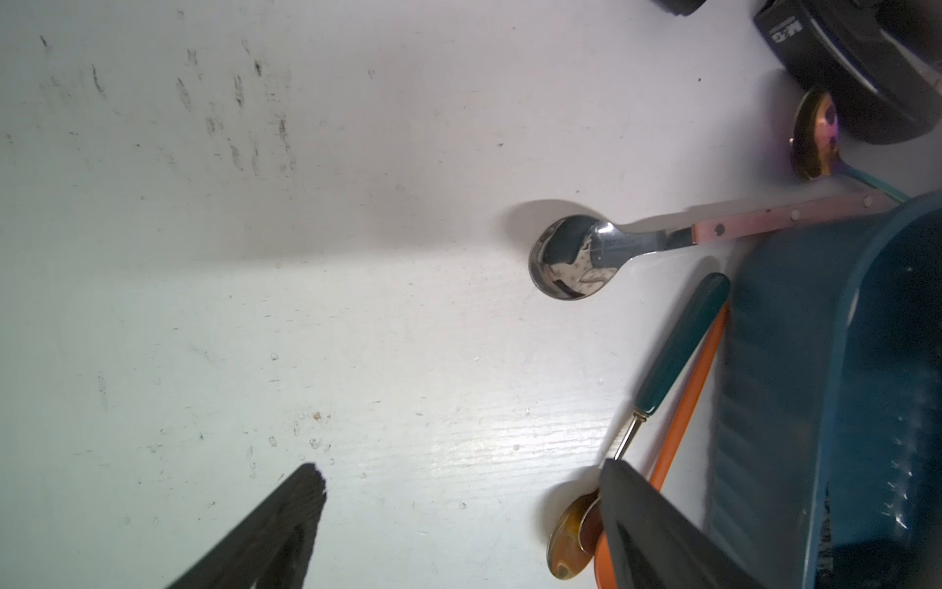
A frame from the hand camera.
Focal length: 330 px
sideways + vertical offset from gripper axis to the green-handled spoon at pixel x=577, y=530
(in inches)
2.5 in right / 4.6 in down
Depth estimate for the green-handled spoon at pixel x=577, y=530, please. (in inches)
7.6 in
